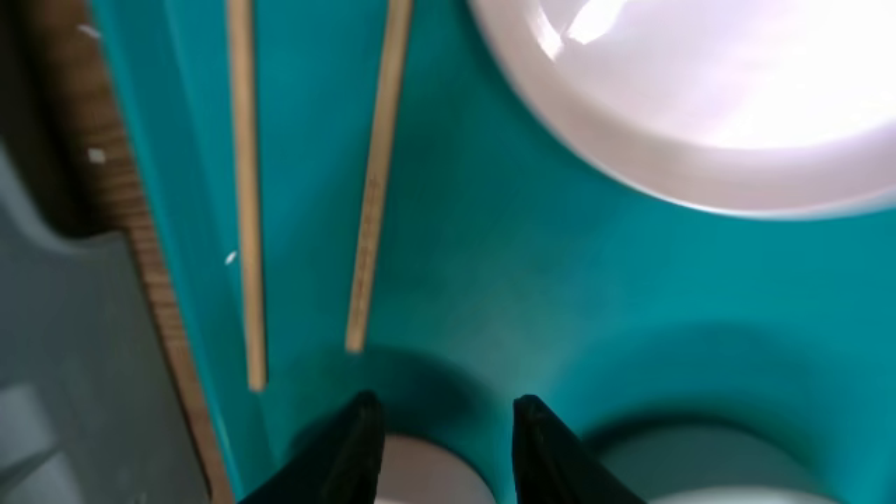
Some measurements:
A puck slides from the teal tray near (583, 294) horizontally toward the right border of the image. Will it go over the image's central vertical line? No
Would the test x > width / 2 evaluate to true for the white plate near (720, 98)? Yes
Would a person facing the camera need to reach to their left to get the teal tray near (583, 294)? Yes
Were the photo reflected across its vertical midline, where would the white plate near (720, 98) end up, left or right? Left
